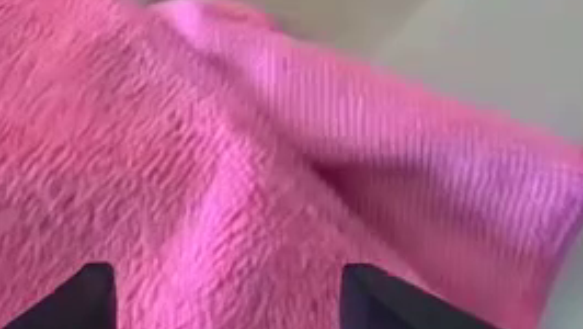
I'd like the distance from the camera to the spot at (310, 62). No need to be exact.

It's roughly 16 cm from the lens.

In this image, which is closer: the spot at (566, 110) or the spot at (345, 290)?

the spot at (345, 290)

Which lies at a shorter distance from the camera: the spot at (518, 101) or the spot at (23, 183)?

That would be the spot at (23, 183).

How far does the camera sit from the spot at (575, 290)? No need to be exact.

Approximately 18 cm.

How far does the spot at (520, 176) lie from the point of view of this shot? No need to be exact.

Looks like 16 cm.

